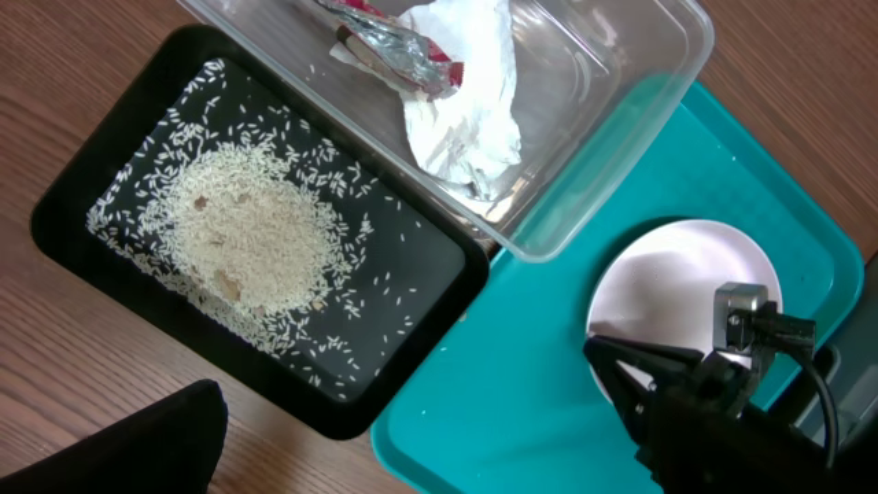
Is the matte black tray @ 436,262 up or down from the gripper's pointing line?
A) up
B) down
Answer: B
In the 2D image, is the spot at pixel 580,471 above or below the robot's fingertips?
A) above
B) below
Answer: B
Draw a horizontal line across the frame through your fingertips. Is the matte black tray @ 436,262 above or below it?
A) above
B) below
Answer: A
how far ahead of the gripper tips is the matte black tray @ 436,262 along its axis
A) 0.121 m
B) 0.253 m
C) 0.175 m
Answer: B
